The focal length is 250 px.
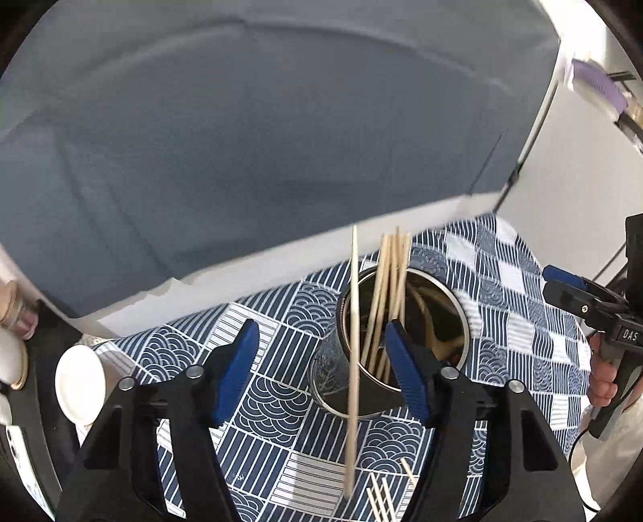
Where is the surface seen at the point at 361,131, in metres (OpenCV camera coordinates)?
(0.051, -0.164, 0.278)

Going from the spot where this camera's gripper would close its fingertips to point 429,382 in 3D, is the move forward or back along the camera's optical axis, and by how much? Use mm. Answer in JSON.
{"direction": "back", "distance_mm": 58}

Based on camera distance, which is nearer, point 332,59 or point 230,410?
point 230,410

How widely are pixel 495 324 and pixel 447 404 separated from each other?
399 millimetres

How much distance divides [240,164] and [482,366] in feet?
1.425

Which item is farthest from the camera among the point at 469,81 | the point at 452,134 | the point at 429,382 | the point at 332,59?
the point at 452,134

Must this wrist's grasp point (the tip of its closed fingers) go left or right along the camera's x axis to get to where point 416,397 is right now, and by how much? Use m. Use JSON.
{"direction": "right", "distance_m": 0.035}

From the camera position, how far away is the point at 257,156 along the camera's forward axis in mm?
247

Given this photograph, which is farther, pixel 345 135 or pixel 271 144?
pixel 345 135

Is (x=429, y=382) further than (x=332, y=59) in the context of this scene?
No

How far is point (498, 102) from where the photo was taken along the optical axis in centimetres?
32.1

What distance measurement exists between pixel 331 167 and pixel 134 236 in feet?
0.870

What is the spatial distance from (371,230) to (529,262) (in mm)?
441

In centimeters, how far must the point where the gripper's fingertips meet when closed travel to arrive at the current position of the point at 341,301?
3.8

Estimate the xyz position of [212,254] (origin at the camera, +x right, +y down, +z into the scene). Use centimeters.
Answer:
(-15.2, -1.0, 32.8)

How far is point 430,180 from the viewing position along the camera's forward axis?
1.420 ft

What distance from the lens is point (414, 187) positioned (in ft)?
1.397

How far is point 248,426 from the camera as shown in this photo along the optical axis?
0.228 metres

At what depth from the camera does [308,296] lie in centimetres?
34.3

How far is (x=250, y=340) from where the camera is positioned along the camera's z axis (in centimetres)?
10.8

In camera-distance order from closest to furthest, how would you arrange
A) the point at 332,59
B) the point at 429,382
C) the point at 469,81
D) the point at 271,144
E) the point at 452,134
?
the point at 429,382 → the point at 332,59 → the point at 271,144 → the point at 469,81 → the point at 452,134

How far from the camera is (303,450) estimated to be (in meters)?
0.219

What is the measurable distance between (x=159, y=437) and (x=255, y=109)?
38.2 centimetres

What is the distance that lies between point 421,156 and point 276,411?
0.430 meters

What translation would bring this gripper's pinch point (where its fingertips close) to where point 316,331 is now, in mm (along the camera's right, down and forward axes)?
(-5, 55, 185)

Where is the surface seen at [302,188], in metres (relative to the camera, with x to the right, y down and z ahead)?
(-0.024, -0.096, 0.313)

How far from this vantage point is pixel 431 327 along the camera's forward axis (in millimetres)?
192
